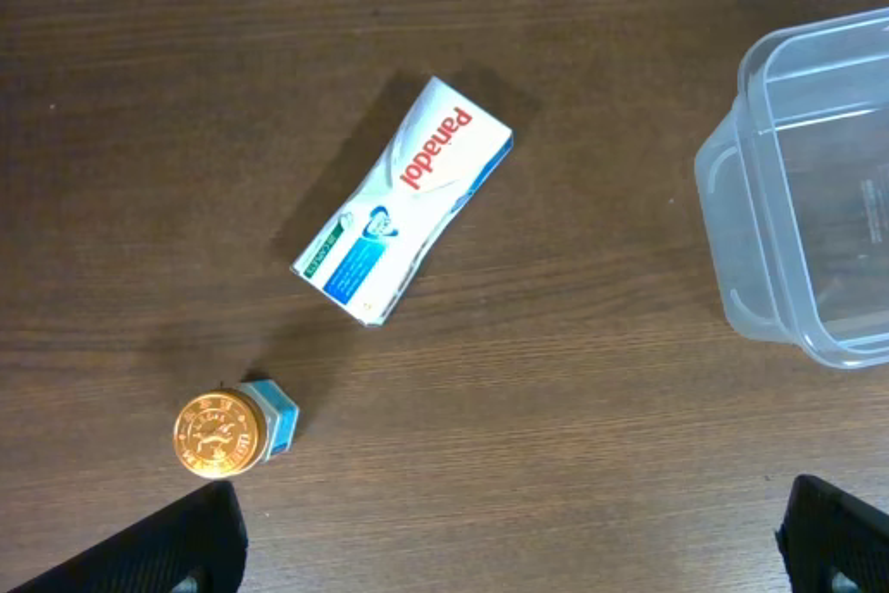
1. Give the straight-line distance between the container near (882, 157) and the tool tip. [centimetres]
32.2 centimeters.
